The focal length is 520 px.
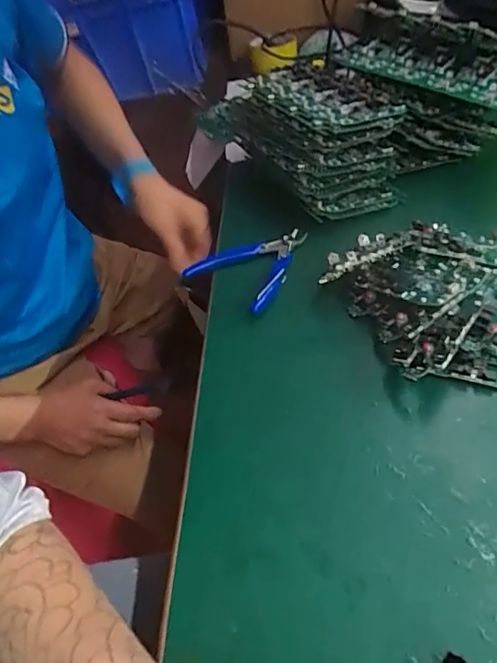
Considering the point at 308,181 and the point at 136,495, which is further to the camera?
the point at 136,495

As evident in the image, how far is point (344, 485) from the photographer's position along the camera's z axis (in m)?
0.349

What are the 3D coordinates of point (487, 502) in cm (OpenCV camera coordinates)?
(14.7, 10.5, 32.3)

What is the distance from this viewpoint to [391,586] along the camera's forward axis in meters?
0.296

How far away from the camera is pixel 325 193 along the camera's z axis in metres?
0.542

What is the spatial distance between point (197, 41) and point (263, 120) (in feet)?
1.201

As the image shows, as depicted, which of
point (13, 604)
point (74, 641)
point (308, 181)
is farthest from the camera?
point (308, 181)

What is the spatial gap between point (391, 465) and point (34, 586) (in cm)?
22.8

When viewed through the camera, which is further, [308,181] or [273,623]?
[308,181]

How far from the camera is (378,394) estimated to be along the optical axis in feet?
1.298

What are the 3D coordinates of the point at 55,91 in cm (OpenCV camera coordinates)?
(-24.5, -30.4, 66.5)

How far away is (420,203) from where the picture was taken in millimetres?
593

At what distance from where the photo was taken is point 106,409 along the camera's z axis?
0.641m

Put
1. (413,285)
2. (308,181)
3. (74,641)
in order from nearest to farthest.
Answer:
1. (74,641)
2. (413,285)
3. (308,181)

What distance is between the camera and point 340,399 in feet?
1.329

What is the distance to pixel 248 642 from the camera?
286 mm

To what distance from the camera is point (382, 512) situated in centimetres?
33.1

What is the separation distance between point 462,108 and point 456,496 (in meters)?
0.428

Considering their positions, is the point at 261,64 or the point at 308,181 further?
the point at 261,64

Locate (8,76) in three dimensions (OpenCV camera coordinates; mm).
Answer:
(-224, -238, 489)

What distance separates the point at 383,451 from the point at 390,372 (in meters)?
0.065

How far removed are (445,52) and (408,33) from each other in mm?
53

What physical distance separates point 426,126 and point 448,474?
16.52 inches
